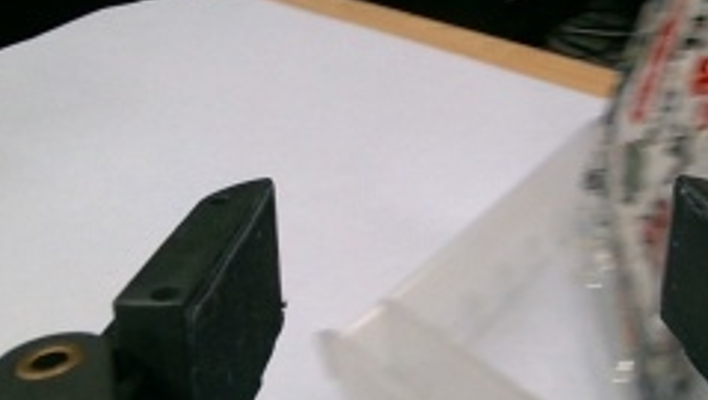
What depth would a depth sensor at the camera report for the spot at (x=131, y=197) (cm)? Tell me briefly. I'd say 42.7 centimetres.
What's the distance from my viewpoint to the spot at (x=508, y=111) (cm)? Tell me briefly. I'd estimate 45.2 centimetres.
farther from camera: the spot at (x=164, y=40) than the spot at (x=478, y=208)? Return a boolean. True
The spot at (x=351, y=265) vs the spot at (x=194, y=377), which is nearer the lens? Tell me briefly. The spot at (x=194, y=377) is closest.
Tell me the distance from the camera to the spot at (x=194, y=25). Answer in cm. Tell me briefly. Maybe 63.1 centimetres.
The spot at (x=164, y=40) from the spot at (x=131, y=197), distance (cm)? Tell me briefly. Around 23.6 centimetres.
